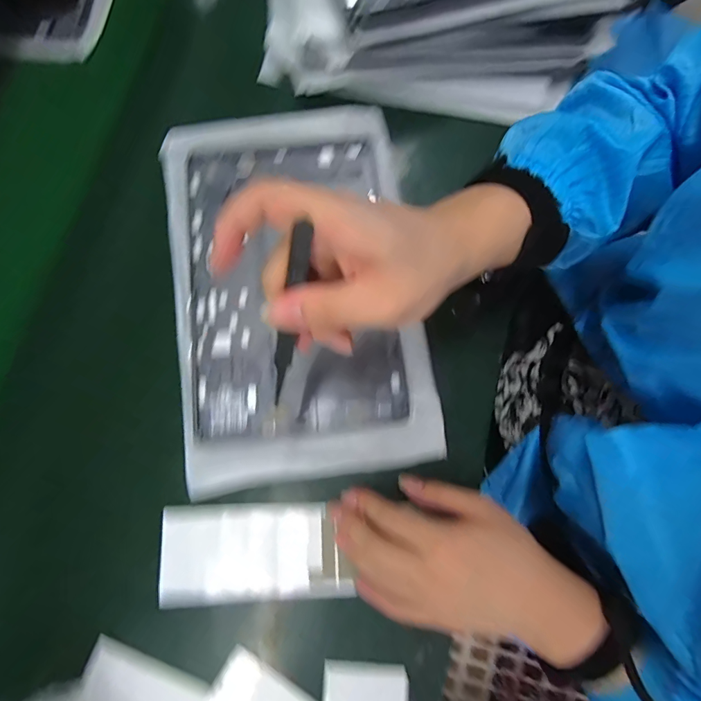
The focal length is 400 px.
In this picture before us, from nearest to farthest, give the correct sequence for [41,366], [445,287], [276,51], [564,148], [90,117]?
[445,287], [564,148], [276,51], [41,366], [90,117]

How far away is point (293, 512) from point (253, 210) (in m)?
0.231

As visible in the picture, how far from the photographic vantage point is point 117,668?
286 millimetres

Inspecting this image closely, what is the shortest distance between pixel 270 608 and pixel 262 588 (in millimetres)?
15

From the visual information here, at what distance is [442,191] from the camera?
35.9 centimetres

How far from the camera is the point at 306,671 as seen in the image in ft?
0.943

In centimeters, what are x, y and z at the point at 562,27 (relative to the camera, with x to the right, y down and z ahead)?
(18.3, -28.0, 34.6)

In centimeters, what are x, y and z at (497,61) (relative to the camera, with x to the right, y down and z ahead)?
(13.1, -25.9, 35.7)

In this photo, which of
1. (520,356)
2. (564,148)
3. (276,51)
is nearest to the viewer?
(564,148)

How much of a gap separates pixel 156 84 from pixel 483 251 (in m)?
0.624

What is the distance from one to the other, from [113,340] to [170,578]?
0.399 meters

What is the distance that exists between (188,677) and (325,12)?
519mm

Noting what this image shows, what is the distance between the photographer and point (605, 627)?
24.4 centimetres

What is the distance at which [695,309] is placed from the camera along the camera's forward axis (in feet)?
0.644

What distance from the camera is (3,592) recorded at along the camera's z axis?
305 mm

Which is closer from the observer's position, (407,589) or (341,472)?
(407,589)

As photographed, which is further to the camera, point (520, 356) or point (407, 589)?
point (520, 356)

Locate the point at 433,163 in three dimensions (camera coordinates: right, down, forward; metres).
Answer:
(0.077, -0.172, 0.367)

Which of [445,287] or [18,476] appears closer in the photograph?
[445,287]

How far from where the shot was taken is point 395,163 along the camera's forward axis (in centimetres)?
36.1

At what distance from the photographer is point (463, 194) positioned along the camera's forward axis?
0.776ft

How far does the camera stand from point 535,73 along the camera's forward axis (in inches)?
14.48

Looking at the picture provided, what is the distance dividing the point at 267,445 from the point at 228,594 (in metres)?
0.112
